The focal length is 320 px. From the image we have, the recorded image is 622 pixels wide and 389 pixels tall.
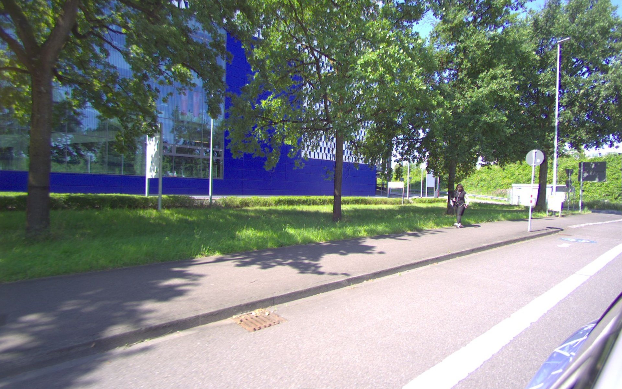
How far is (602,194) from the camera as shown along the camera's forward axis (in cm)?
3629

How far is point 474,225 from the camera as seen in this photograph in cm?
1257

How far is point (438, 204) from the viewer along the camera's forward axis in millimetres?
29280

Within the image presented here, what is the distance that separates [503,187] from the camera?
53.8 metres

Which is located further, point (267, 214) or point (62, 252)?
point (267, 214)

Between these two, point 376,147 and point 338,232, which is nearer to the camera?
point 338,232

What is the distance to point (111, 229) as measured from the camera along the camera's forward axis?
9650mm

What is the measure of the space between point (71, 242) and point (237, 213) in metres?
7.83

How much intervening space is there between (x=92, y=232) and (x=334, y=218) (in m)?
8.78

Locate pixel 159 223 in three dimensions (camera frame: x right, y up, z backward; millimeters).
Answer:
(-5419, -1142, -11794)

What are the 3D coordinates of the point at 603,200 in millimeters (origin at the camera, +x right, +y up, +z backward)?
(29351, -952, -31806)

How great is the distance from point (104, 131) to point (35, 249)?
2367 centimetres

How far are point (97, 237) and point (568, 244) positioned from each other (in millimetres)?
12822

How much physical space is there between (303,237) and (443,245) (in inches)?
141

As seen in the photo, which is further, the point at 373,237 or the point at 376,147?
the point at 376,147

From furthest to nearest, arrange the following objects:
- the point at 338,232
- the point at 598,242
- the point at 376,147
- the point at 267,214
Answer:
1. the point at 376,147
2. the point at 267,214
3. the point at 598,242
4. the point at 338,232

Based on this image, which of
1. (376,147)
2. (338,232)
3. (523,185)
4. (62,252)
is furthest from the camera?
(523,185)

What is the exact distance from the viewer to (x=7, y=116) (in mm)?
11453

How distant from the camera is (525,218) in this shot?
53.8ft

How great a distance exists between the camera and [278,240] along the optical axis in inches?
293

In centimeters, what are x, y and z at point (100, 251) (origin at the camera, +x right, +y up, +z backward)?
(-365, -103, -568)

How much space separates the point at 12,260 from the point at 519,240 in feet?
40.7

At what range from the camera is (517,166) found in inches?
2321
